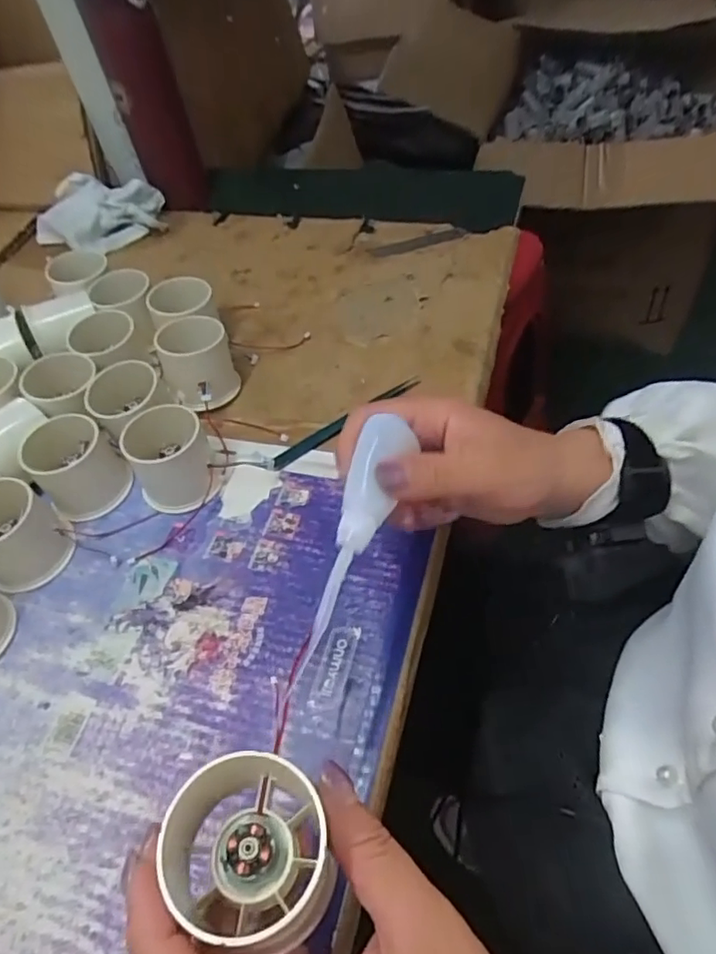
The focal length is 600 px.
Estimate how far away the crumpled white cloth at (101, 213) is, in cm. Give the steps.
Endpoints: (40, 214), (165, 228)
Actual size ≈ 13.2 cm
Size in pixels = √((165 - 40)² + (228 - 214)²) = 126 px
Depth = focal length × actual size / size in pixels = 600 × 13.2 / 126 = 62.9 cm
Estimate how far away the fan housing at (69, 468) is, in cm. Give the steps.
Endpoints: (40, 424), (113, 510)
Actual size ≈ 7.4 cm
Size in pixels = √((113 - 40)² + (510 - 424)²) = 113 px
Depth = focal length × actual size / size in pixels = 600 × 7.4 / 113 = 39.3 cm
